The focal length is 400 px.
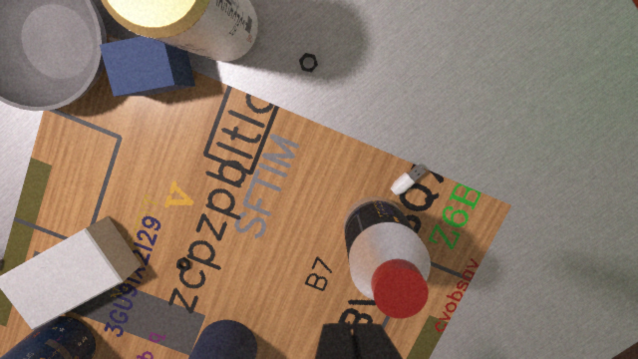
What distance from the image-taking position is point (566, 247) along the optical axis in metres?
0.338

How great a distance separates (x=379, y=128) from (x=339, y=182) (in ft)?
0.179

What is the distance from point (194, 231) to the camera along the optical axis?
1.107 feet

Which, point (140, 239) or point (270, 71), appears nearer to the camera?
point (270, 71)

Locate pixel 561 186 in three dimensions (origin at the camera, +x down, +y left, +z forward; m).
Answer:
(0.006, -0.199, 0.327)

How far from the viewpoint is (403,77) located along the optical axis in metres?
0.310

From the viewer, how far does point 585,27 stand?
30.2cm

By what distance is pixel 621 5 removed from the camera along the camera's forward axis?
298 millimetres

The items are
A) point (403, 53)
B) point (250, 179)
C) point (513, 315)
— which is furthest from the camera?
point (513, 315)

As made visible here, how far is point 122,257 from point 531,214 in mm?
339

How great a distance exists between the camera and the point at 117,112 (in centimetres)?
31.8

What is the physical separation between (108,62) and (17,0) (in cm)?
9.9

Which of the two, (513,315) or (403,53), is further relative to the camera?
(513,315)

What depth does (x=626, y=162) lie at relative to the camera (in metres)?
0.322

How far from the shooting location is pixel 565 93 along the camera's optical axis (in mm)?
312

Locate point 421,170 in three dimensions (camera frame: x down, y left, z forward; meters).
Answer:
(-0.007, -0.081, 0.315)

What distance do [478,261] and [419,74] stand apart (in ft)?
0.542
